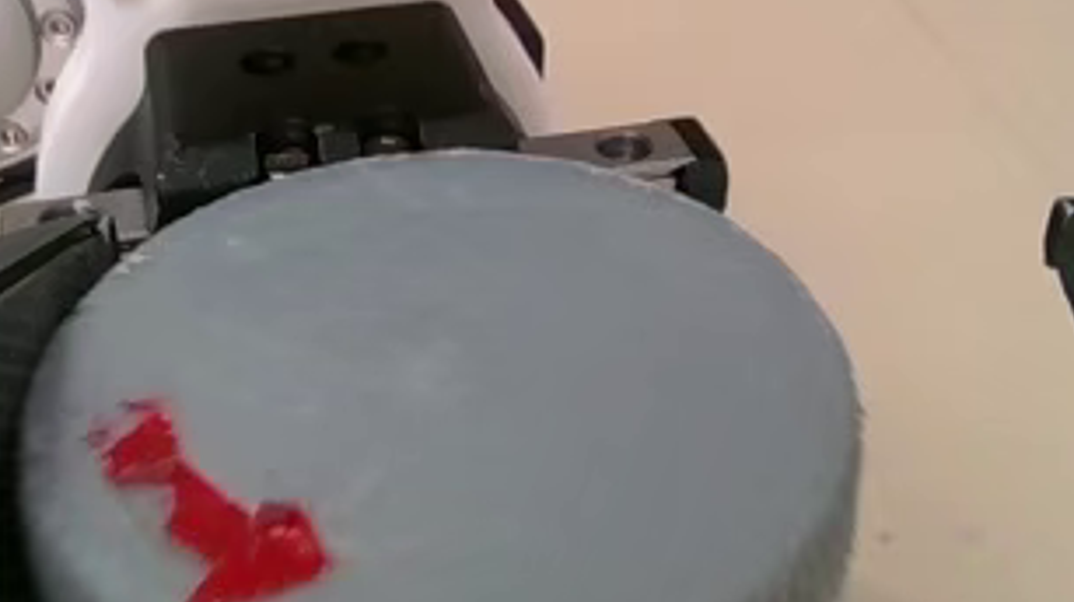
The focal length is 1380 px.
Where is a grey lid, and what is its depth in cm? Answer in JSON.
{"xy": [550, 404], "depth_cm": 7.5}
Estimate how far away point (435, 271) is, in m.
0.085
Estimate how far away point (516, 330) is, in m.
0.080
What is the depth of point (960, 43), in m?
0.559
